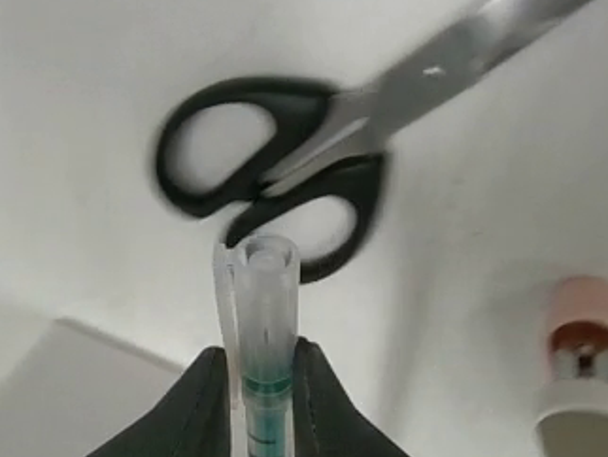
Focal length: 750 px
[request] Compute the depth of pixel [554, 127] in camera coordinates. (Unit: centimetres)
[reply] About 17.9cm
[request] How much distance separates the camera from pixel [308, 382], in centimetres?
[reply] About 11.7cm
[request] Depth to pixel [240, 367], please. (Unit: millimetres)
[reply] About 142mm
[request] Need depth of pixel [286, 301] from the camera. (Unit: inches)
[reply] About 5.3in
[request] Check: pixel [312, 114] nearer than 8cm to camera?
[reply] No
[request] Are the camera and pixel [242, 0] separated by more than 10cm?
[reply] Yes
